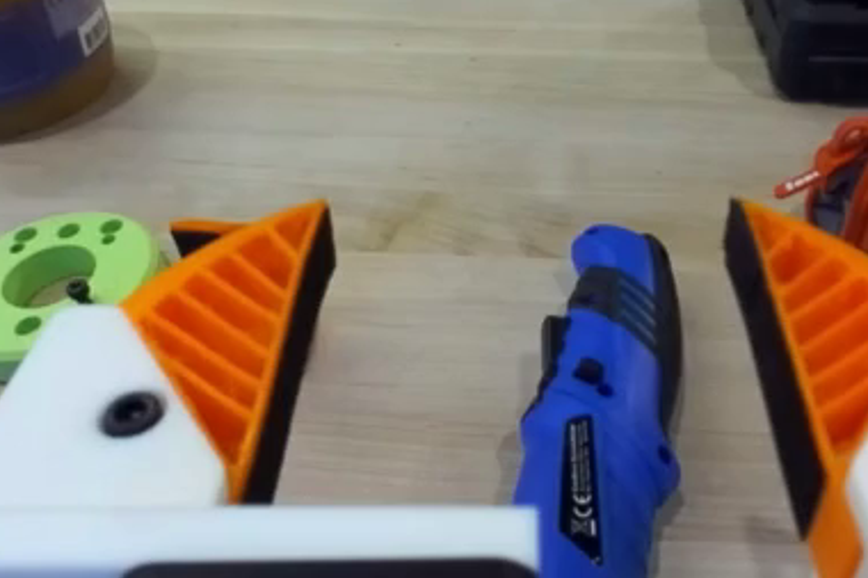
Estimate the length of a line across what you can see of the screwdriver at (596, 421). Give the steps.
Physical size ≈ 5.0 cm
Edges: (527, 413), (670, 430)
Size in pixels = √((670 − 527)² + (430 − 413)²) = 144 px
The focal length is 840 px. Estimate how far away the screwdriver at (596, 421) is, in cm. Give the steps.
Distance = focal length × physical size ÷ size in pixels = 840 × 5.0 ÷ 144 = 29.2 cm
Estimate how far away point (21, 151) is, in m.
0.46
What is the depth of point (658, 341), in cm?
31.9
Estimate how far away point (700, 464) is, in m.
0.32
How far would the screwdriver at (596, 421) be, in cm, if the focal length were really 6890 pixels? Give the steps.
Distance = focal length × physical size ÷ size in pixels = 6890 × 5.0 ÷ 144 = 239.2 cm
